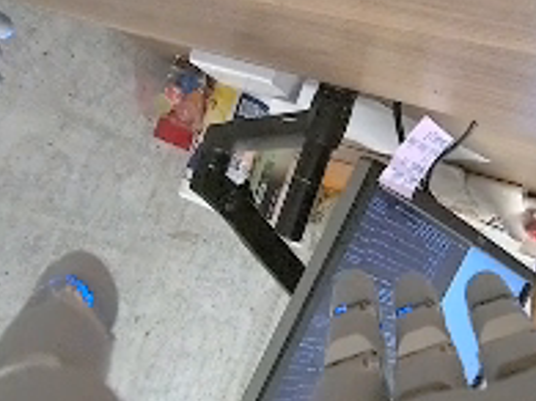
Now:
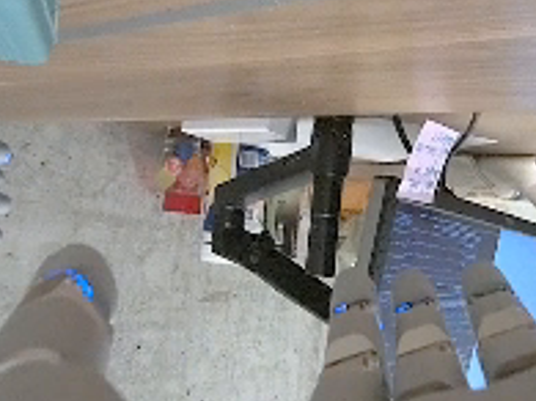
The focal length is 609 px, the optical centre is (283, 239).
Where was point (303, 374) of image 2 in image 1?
[252, 334]
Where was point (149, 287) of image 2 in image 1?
[122, 207]
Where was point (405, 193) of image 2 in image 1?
[387, 181]
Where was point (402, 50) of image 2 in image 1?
[414, 34]
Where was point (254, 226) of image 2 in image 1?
[237, 176]
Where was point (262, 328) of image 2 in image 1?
[222, 279]
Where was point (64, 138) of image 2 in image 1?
[72, 35]
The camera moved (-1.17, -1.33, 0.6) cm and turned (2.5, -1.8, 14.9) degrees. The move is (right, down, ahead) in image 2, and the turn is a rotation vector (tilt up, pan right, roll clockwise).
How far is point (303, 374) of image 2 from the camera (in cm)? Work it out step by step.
Same point in image 1: (252, 334)
Lens distortion: small, but non-square pixels can throw off triangulation
Depth by eye ≈ 168.0 cm
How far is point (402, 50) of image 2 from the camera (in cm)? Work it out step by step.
Same point in image 1: (414, 34)
Lens distortion: small, but non-square pixels can throw off triangulation
Depth by eye ≈ 41.4 cm
